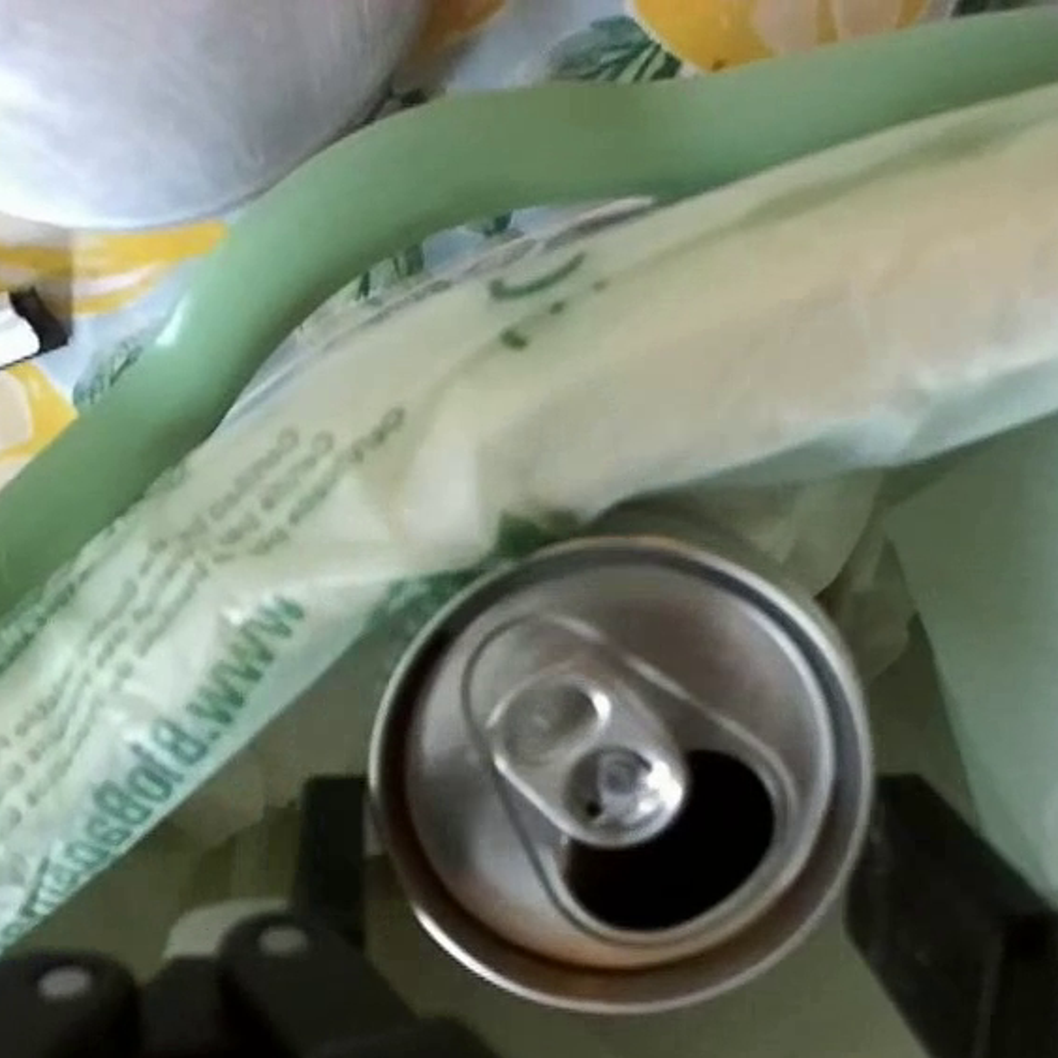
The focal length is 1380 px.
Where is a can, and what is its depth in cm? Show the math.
Location: (622, 775)
Opposite edges: (401, 880), (852, 665)
Span in the image = sqrt((852 - 401)^2 + (880 - 665)^2) = 500 px
True span: about 5.5 cm
Depth = focal length * true span / span in the image = 1380 * 5.5 / 500 = 15.2 cm
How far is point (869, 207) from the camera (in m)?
0.14
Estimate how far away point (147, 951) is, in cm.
26.3
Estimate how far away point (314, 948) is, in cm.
12.1
